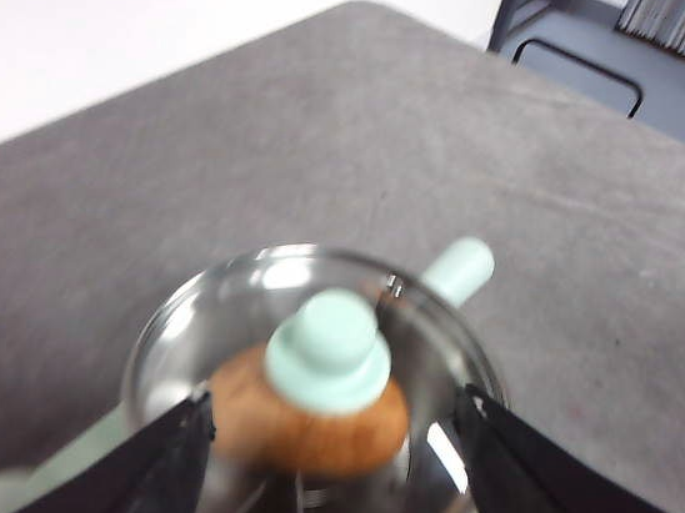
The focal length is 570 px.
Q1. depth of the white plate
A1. I don't see a white plate.

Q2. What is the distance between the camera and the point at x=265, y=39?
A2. The point at x=265, y=39 sits about 72 cm away.

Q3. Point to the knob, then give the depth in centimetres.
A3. x=323, y=348, 20 cm

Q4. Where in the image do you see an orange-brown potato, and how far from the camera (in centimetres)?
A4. x=301, y=436, 23 cm

